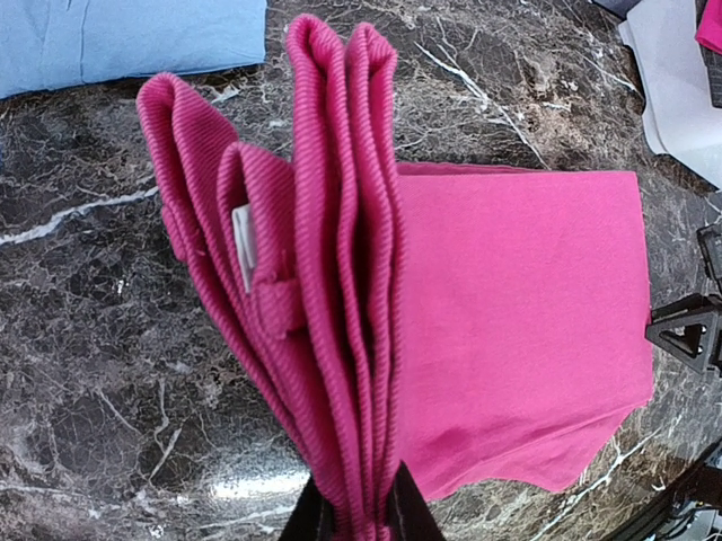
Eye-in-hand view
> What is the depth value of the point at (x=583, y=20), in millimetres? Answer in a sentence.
From where the picture was taken, the point at (x=583, y=20) is about 362 mm away.
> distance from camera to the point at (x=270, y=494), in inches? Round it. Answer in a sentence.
Seen from the camera, the point at (x=270, y=494) lies at a depth of 9 in.
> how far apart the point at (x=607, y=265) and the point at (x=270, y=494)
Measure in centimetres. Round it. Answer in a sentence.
Between the point at (x=607, y=265) and the point at (x=270, y=494), the distance is 34 cm.
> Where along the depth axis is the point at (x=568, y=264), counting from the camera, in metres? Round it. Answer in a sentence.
From the lens, the point at (x=568, y=264) is about 0.29 m away.
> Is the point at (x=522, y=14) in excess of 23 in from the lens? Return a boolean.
False
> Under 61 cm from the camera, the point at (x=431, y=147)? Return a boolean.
True
